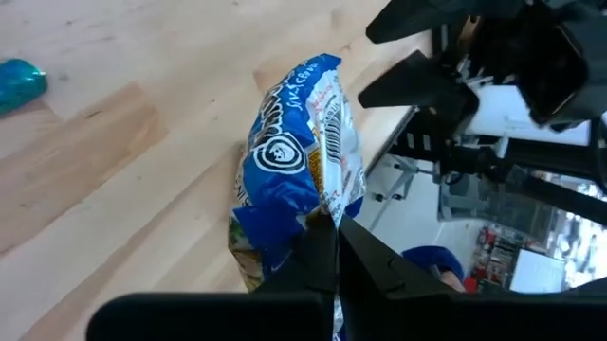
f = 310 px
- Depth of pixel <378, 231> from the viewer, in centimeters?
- about 262.8 cm
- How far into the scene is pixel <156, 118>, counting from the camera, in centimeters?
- about 22.0 cm
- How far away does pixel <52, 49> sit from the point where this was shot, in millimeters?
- about 169 mm
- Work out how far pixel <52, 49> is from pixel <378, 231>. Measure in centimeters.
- about 263.6 cm
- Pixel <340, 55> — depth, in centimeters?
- about 37.0 cm
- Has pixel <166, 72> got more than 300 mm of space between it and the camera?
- no
